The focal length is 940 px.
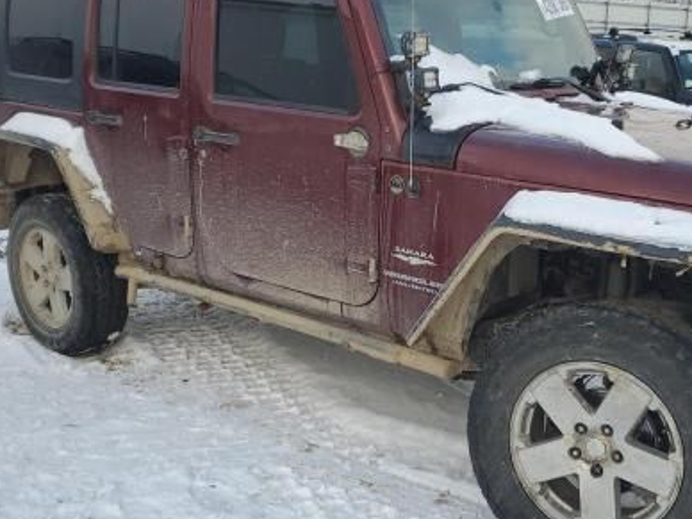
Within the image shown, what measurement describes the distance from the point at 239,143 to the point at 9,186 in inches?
80.0

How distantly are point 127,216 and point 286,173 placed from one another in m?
1.20

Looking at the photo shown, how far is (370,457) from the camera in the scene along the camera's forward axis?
3.86 meters

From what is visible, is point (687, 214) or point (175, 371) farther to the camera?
point (175, 371)

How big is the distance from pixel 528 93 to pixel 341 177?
0.88 metres

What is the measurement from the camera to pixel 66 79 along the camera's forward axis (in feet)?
15.9

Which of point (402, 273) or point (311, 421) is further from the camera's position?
point (311, 421)

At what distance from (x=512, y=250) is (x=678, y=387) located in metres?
0.78

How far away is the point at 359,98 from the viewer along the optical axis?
3476 mm

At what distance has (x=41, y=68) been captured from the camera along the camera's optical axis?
199 inches

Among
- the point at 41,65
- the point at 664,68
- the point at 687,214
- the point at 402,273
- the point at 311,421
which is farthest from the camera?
the point at 664,68

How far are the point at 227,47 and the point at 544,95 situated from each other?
1.34 m

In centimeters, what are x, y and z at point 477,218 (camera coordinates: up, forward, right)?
(14, 317, 44)

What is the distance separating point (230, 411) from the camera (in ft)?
14.2

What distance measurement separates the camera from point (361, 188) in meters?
3.51

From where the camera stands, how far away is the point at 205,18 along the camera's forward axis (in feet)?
13.3

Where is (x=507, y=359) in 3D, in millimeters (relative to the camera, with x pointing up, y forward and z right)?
(-328, 3059, 530)

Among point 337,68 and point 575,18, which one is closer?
point 337,68

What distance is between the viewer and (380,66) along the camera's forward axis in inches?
134

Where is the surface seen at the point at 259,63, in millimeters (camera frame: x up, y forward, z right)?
(801, 3898, -350)

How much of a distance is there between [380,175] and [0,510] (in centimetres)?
180

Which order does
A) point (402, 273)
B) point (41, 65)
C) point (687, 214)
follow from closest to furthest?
point (687, 214), point (402, 273), point (41, 65)

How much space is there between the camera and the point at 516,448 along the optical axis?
121 inches
